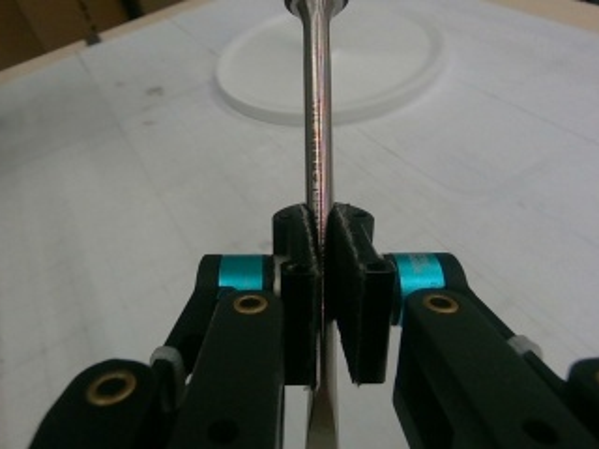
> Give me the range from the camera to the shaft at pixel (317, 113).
9.8cm
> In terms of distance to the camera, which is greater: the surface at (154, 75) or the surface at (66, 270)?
The surface at (154, 75)
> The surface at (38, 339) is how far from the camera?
21.9cm
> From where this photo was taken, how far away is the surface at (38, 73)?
45.9cm
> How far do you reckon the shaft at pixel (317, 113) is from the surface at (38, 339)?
21.3cm
